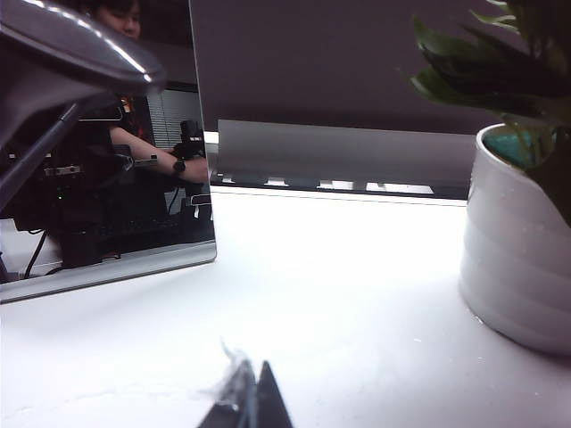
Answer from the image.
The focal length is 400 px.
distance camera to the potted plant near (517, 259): 27 cm
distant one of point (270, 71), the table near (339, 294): point (270, 71)
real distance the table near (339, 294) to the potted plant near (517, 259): 14 cm
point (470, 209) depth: 31 cm
